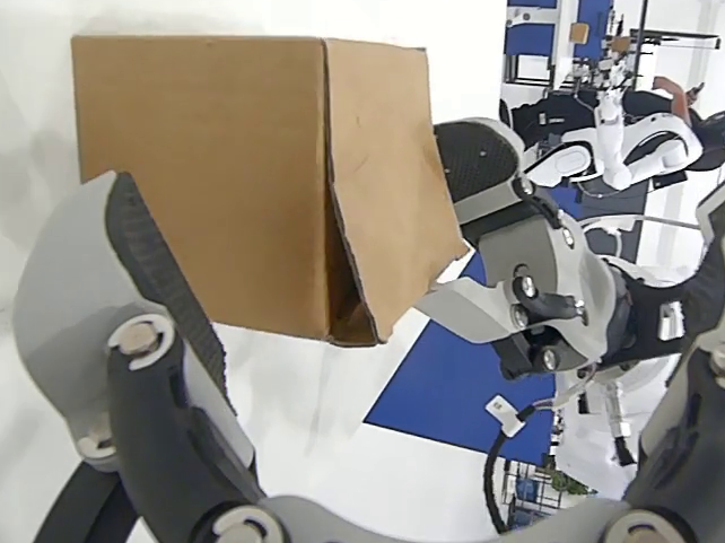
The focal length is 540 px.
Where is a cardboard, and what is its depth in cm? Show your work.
Position in the image: (282, 163)
Edge pixels: (265, 329), (270, 38)
Apparent size = √((270 - 265)² + (329 - 38)²) = 291 px
Actual size ≈ 8.1 cm
Depth = focal length × actual size / apparent size = 540 × 8.1 / 291 = 15.0 cm
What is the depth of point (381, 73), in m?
0.16
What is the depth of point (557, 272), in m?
0.24
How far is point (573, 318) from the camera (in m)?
0.24
